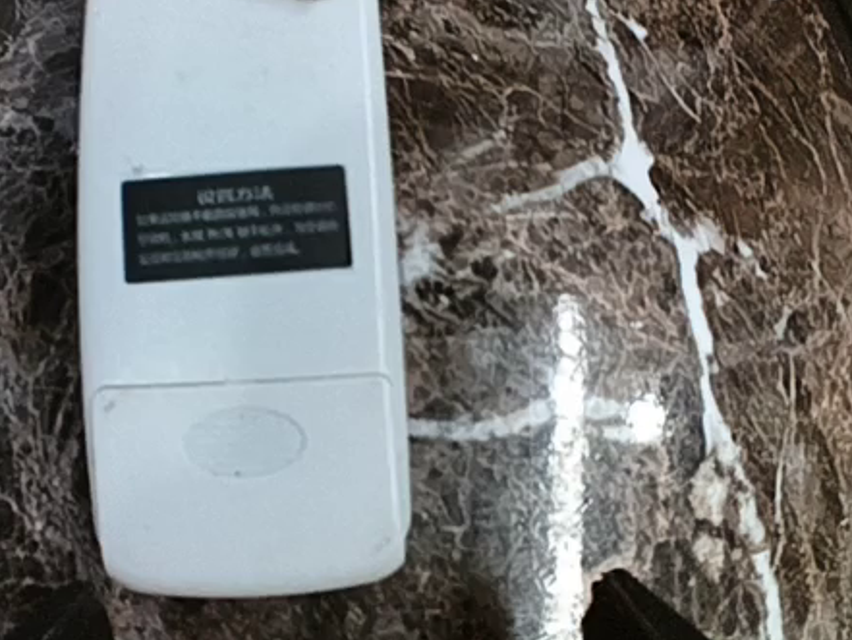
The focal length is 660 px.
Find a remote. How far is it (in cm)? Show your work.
Pixel: (240, 186)
Edges: (79, 237), (392, 222)
Size in pixels = sqrt((392 - 79)^2 + (237 - 222)^2) = 313 px
Actual size: about 5.1 cm
Distance from the camera = focal length * actual size / size in pixels = 660 * 5.1 / 313 = 10.8 cm
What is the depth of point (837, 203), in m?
0.165
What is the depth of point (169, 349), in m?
0.102
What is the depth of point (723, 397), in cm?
13.5
